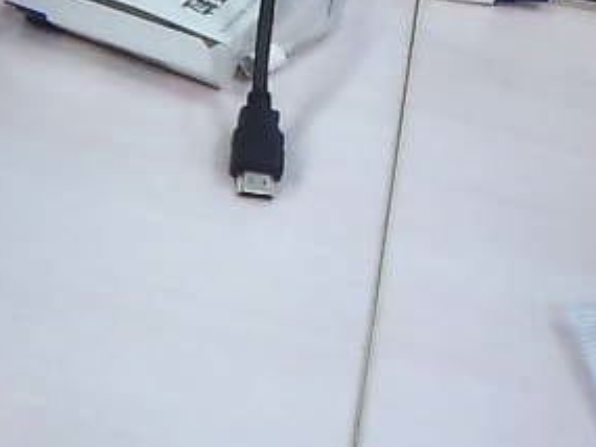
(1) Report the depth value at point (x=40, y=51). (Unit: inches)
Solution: about 15.9 inches
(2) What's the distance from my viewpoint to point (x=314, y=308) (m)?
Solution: about 0.317 metres
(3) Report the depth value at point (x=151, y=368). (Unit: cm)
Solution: about 28.2 centimetres
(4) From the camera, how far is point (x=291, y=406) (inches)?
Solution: about 11.1 inches
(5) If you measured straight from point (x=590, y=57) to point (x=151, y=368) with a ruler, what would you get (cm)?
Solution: about 34.9 centimetres
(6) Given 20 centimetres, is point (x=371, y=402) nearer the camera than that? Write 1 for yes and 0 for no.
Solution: 0
